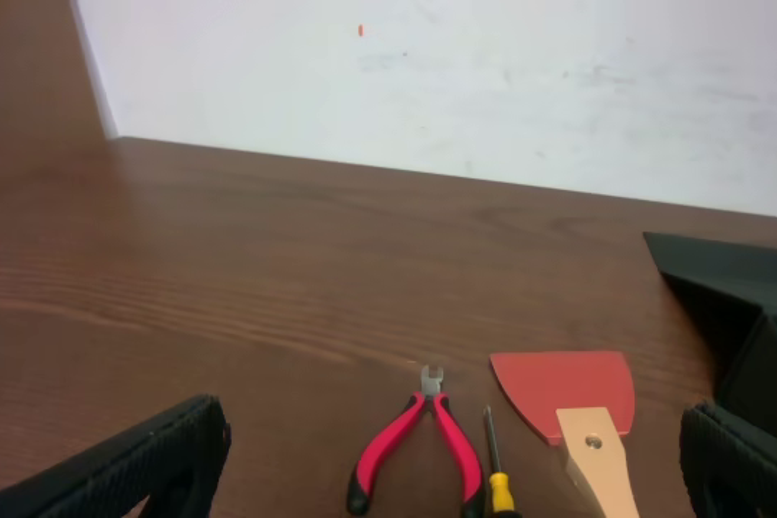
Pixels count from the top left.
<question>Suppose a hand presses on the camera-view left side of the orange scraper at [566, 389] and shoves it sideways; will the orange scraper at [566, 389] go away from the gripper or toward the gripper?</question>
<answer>away from the gripper</answer>
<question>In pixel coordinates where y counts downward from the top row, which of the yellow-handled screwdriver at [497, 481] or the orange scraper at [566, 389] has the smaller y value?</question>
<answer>the orange scraper</answer>
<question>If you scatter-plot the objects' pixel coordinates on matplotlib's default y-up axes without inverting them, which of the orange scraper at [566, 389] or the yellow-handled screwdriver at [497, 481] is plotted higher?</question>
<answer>the yellow-handled screwdriver</answer>
